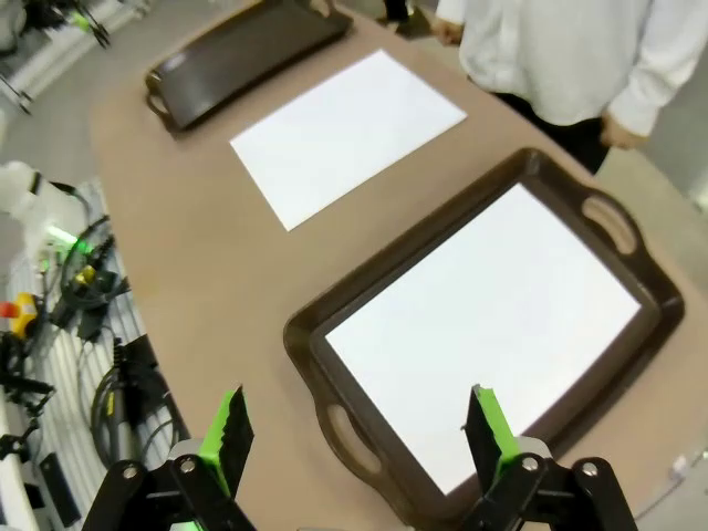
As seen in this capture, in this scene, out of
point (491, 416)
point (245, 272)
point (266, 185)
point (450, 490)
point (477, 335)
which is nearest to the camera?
point (491, 416)

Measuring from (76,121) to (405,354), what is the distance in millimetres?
3103

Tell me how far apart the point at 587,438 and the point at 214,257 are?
0.505 m

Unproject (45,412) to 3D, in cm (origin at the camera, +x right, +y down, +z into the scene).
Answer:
(-66.9, 29.2, 63.7)

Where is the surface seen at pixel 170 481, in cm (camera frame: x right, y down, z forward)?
(-4.9, 5.4, 8.8)

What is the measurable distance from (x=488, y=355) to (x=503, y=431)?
12.40 inches

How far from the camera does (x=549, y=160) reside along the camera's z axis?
444mm

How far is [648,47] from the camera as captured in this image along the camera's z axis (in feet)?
1.399

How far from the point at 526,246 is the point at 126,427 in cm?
65.6

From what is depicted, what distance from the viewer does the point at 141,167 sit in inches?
24.53

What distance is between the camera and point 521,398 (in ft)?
1.238

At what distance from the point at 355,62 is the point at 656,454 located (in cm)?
71.3

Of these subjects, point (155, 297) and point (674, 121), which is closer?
point (155, 297)

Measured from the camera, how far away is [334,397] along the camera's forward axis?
0.409 metres

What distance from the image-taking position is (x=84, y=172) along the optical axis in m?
2.001

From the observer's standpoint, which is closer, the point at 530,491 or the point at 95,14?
the point at 530,491

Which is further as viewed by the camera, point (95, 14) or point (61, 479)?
point (95, 14)

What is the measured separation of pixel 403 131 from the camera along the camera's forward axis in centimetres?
53.4

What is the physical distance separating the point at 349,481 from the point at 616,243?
0.412 m

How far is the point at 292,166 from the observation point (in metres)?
0.546

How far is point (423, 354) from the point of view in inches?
16.37

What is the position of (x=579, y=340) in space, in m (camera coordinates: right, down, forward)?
(0.243, 0.070, 0.386)

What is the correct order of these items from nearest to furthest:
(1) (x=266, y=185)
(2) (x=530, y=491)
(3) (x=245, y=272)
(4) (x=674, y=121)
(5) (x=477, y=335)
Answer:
(2) (x=530, y=491), (5) (x=477, y=335), (3) (x=245, y=272), (1) (x=266, y=185), (4) (x=674, y=121)
